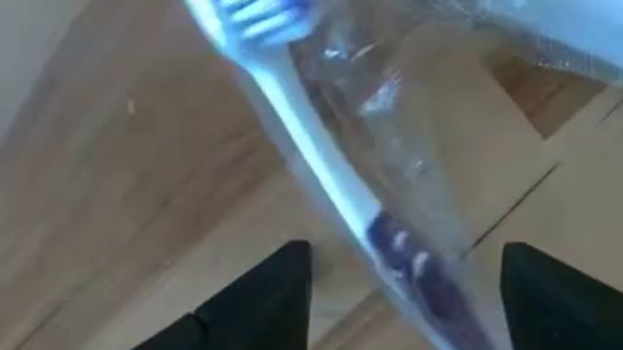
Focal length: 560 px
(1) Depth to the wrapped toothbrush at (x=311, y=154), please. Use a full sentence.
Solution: The wrapped toothbrush at (x=311, y=154) has a depth from the camera of 11.3 centimetres.
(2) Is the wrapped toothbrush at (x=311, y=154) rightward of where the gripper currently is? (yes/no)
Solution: No.
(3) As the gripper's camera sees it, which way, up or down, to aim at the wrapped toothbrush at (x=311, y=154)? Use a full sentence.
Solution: To face the wrapped toothbrush at (x=311, y=154) head-on, the arm should shift in its camera frame up.
